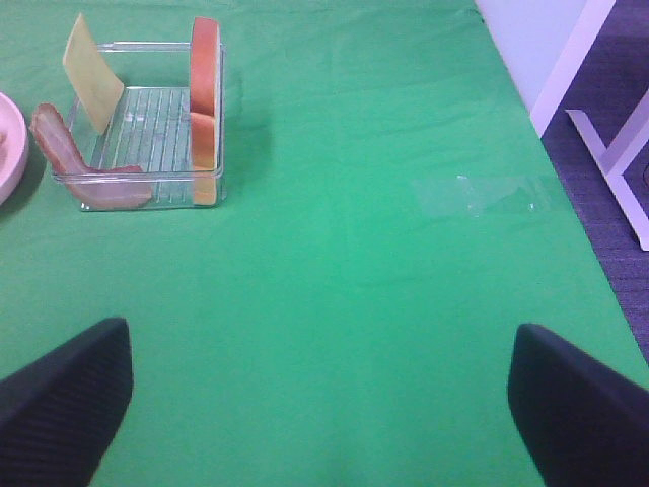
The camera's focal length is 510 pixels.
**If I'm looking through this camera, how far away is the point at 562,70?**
about 55.5 centimeters

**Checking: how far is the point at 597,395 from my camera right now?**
about 9.0 centimeters

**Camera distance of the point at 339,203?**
about 46.0 centimeters

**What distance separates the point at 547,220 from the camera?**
about 45.8 centimeters

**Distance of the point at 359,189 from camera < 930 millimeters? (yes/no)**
yes

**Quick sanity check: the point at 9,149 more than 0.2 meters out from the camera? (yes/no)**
yes

